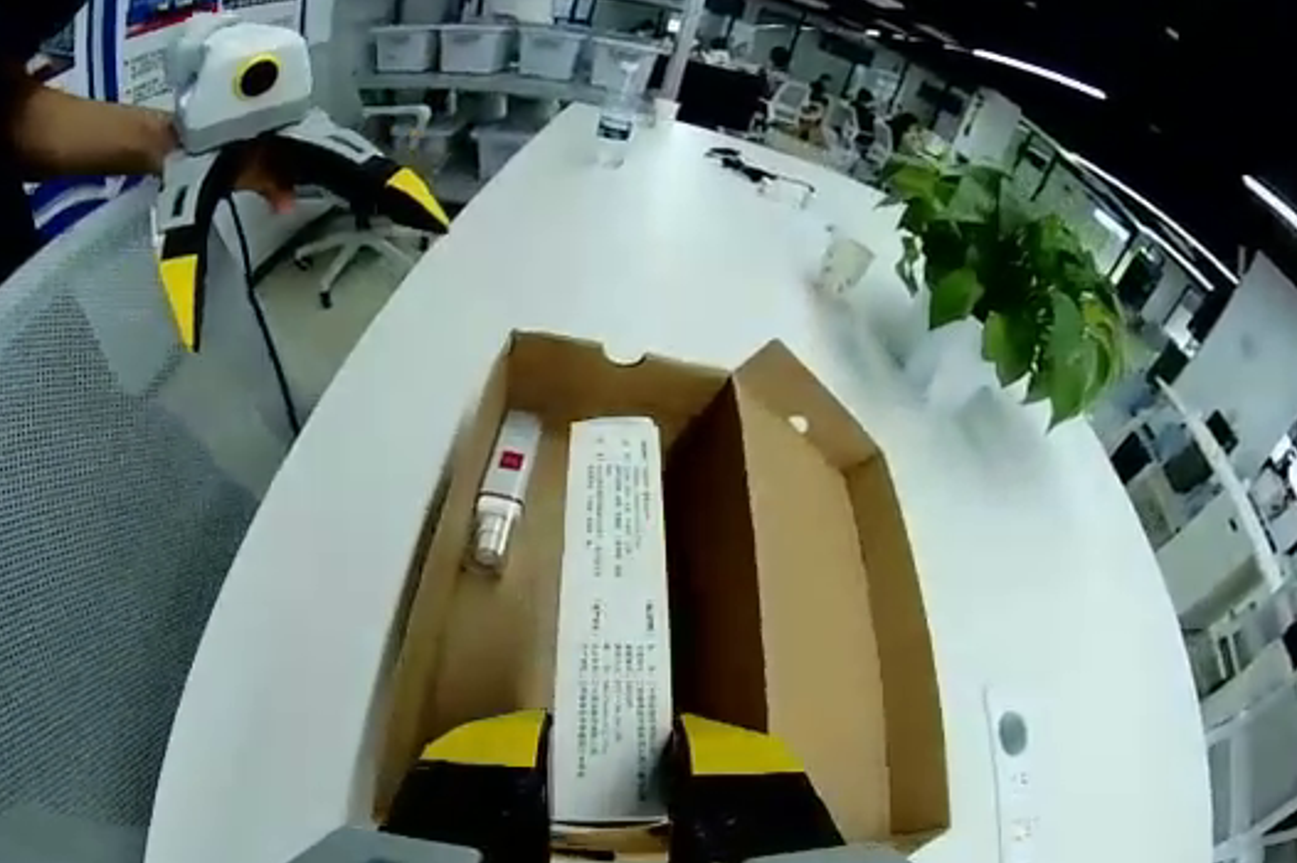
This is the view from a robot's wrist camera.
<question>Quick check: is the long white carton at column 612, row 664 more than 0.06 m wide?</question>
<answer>no</answer>
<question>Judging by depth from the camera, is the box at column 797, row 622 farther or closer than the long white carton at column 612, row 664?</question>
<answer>farther</answer>
